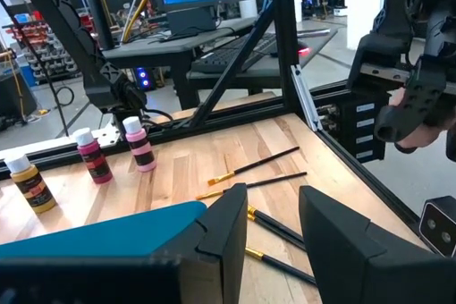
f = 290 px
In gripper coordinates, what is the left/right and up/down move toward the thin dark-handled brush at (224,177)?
left: 4.7 centimetres; down: 15.6 centimetres

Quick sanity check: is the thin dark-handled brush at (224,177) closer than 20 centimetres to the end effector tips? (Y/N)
N

